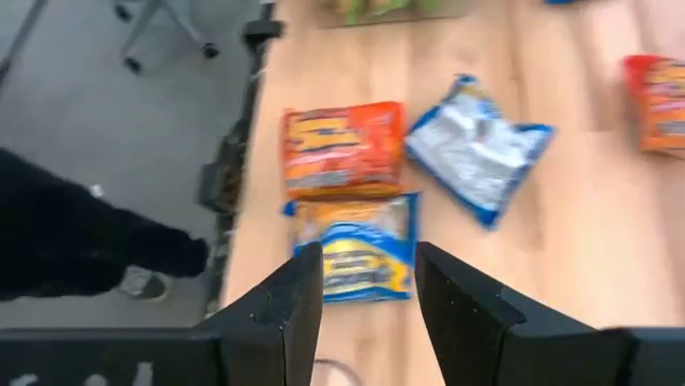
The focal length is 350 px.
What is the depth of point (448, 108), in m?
0.374
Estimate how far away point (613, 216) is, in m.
0.351
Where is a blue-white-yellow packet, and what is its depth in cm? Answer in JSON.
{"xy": [354, 249], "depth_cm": 32.7}
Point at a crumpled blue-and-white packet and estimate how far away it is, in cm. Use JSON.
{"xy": [477, 146], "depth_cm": 35.7}
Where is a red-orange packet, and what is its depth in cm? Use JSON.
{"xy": [343, 146], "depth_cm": 37.6}
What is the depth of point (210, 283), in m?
0.382
